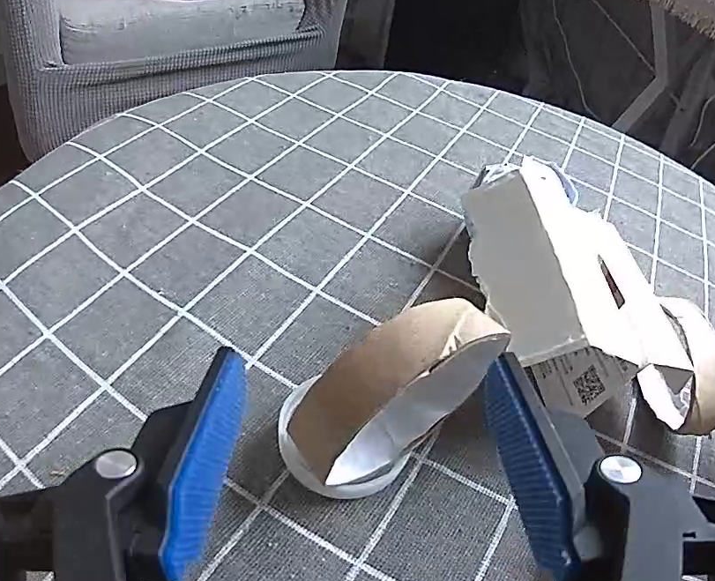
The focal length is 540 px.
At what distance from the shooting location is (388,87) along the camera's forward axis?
1.098ft

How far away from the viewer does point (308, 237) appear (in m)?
0.225

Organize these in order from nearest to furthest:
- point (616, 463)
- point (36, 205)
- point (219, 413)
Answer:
point (616, 463), point (219, 413), point (36, 205)

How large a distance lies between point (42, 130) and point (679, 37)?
4.266ft

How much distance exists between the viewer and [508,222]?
0.172 m

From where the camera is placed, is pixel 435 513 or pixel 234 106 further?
pixel 234 106

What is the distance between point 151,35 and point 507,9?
3.740ft

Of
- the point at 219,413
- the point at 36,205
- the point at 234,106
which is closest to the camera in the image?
the point at 219,413

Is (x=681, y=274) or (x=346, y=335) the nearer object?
(x=346, y=335)

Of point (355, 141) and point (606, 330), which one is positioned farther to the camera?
point (355, 141)

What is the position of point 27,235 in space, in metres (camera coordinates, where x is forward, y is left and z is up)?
(0.196, 0.138, 0.019)

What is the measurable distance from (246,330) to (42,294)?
80mm

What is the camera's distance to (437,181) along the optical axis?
26.8 cm

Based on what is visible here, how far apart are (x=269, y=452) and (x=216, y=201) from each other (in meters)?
0.121

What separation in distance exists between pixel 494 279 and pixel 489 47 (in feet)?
5.296

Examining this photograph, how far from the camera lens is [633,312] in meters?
0.162

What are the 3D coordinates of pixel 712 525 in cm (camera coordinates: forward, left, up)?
(6.7, -5.6, -4.0)

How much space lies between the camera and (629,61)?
46.75 inches

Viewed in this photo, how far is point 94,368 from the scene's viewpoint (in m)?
0.165

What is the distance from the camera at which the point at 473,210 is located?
0.603 feet

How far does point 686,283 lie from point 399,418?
182mm

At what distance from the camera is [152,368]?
16.9 cm

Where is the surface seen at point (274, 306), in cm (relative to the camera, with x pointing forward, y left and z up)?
(19.7, 3.0, -0.6)
